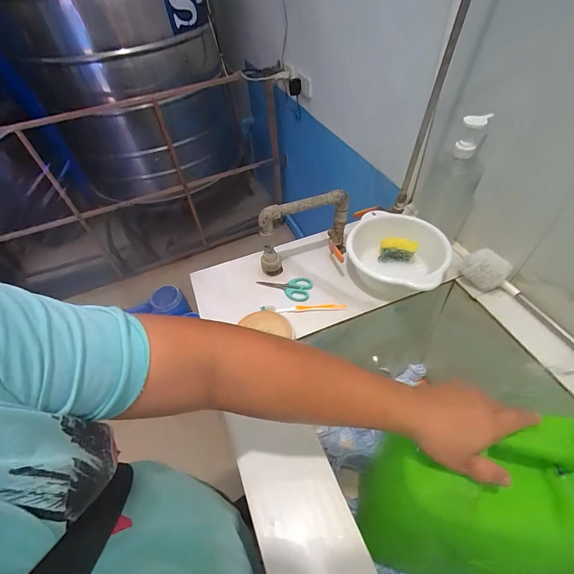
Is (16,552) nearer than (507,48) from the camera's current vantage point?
Yes

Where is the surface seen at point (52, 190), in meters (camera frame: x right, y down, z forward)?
(-1.145, -0.474, 1.513)

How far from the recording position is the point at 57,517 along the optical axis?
0.182 m

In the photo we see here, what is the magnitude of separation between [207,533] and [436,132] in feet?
2.582

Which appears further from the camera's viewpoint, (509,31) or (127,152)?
(127,152)

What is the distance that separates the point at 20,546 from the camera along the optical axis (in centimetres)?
16.2

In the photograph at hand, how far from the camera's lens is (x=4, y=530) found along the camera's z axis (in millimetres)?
158

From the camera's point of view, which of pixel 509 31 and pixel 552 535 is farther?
pixel 509 31

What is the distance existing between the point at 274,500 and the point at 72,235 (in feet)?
5.628

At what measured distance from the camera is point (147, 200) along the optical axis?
1.679 m

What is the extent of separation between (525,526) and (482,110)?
0.644m

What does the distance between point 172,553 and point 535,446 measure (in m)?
0.399

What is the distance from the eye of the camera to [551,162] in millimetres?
578

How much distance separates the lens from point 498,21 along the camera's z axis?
494mm

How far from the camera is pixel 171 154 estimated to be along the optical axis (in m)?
1.617

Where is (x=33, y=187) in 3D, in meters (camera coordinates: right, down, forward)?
(-1.231, -0.482, 1.504)

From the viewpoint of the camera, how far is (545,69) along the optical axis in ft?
1.677

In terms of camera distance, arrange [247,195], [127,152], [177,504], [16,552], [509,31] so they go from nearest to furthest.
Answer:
[16,552], [177,504], [509,31], [127,152], [247,195]

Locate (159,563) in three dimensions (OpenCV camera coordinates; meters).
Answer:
(-0.104, 0.224, 0.251)

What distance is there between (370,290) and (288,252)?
8.69 inches

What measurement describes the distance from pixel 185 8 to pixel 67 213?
1094 millimetres

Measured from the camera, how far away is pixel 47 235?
1606 millimetres

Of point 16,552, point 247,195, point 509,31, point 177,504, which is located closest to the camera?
point 16,552
